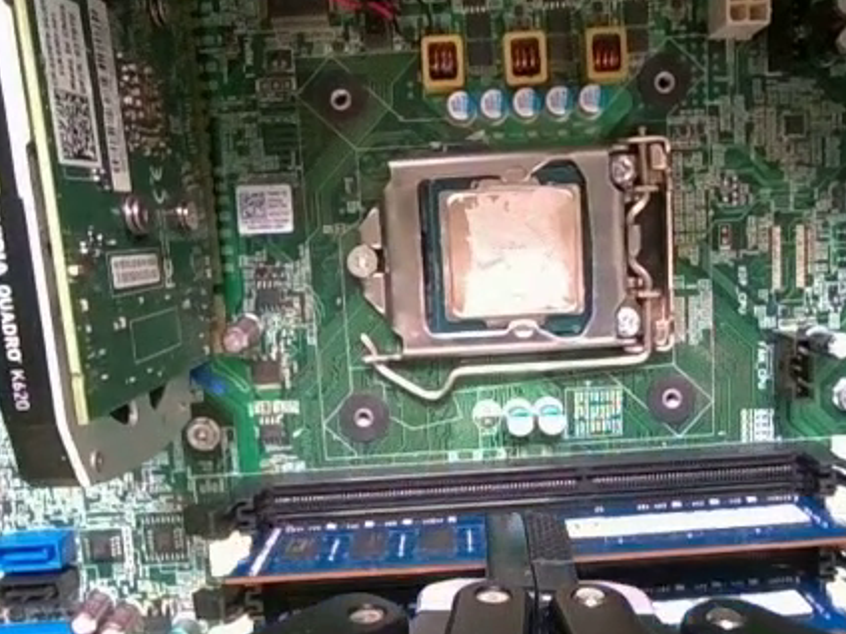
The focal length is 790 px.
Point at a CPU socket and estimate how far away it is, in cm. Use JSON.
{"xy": [493, 252], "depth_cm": 18.2}
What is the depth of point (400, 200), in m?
0.181
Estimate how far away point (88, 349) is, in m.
0.121
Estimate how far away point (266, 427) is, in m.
0.191
